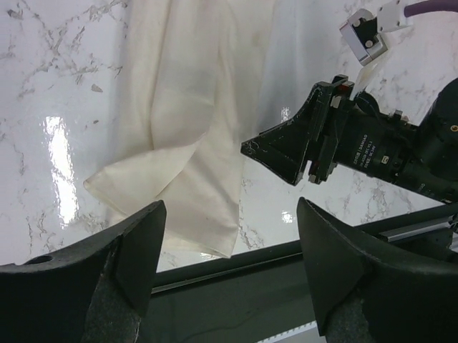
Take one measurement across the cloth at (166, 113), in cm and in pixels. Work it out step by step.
Actual span ≈ 15.7 cm
Edges: (119, 105), (253, 129)
Apparent span = √((253 − 119)² + (129 − 105)²) = 136 px
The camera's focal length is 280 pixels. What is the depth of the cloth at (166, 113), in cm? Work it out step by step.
Depth = focal length × actual span / apparent span = 280 × 15.7 / 136 = 32.3 cm
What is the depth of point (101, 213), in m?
0.30
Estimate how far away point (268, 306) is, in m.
0.41
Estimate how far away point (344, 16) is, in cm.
37.7
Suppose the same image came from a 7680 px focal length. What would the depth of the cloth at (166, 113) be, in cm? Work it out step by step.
Depth = focal length × actual span / apparent span = 7680 × 15.7 / 136 = 886.6 cm
